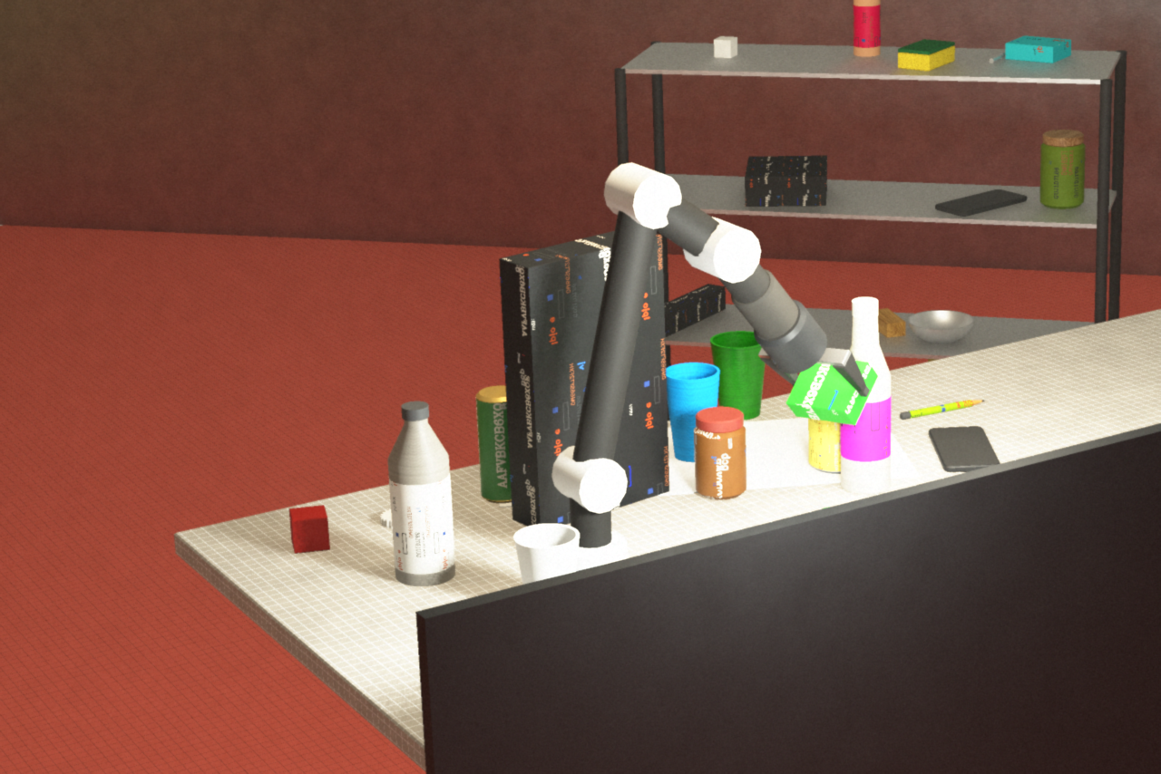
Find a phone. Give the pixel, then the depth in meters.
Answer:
(962, 448), 3.198 meters

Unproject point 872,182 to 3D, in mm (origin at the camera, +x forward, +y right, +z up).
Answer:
(4533, 511, 359)

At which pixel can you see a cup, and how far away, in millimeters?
[687,401], 3174 millimeters

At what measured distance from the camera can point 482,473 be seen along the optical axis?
3.095 metres

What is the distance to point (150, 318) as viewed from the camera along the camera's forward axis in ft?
21.151

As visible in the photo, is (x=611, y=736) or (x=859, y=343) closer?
(x=611, y=736)

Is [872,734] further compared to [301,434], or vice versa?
[301,434]

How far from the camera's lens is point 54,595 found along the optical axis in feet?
15.681

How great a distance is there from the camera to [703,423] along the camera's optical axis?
3056mm

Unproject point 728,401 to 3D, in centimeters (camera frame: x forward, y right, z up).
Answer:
(334.6, 19.2, -1.8)

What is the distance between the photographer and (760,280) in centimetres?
283.7

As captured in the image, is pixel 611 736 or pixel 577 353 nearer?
pixel 611 736

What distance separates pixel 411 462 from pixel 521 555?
0.549ft

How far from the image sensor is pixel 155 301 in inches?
259.43

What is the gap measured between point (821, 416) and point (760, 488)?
16.9cm

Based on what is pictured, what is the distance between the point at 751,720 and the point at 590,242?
2.116 ft

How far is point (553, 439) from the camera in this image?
117.42 inches

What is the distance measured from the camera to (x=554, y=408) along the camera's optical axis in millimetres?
2973

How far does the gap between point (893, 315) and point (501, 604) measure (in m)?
2.179
